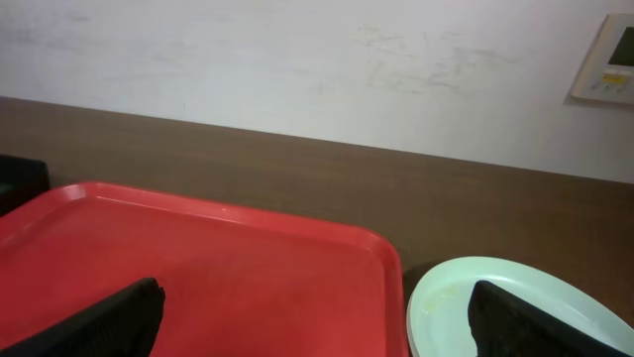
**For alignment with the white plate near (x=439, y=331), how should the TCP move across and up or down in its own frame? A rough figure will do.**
right 4 inches, down 6 inches

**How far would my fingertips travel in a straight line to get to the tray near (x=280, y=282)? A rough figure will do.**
9 inches

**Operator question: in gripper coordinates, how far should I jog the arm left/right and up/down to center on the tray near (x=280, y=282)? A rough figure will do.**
left 1 inch, down 6 inches

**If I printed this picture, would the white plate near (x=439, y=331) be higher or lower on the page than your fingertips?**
lower

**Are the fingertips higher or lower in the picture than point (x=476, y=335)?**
higher

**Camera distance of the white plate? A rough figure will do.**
11 inches

